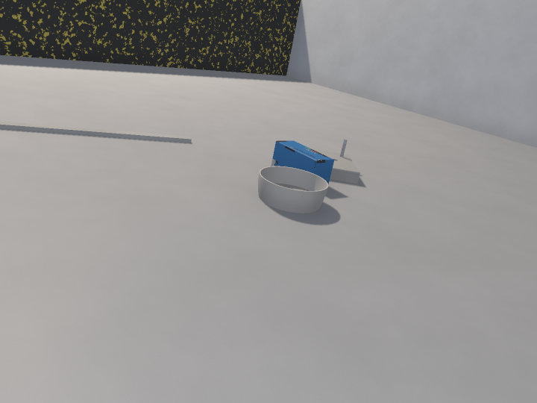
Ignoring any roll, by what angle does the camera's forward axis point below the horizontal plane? 21 deg
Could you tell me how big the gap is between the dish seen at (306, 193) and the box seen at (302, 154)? 16 mm
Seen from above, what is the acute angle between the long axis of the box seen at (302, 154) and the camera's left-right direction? 53 deg
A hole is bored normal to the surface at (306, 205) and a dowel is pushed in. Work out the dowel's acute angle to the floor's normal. 79 deg
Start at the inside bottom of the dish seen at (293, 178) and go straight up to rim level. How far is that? 16 mm
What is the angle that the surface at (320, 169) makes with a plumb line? 0 deg
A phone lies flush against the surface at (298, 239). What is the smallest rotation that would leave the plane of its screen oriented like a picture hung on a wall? 90 deg
